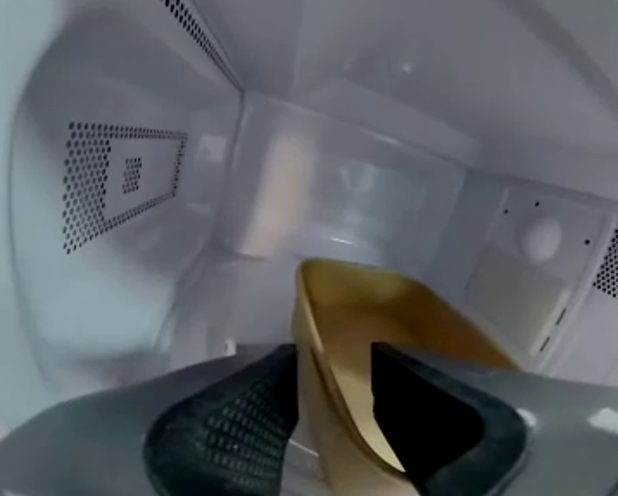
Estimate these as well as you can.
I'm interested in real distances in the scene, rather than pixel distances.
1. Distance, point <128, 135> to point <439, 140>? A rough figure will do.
25 centimeters
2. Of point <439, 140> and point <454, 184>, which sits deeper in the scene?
Point <454, 184>
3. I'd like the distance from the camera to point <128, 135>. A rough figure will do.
11 centimeters
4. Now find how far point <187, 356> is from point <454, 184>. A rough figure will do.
32 centimeters
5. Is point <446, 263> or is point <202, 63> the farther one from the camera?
Point <446, 263>
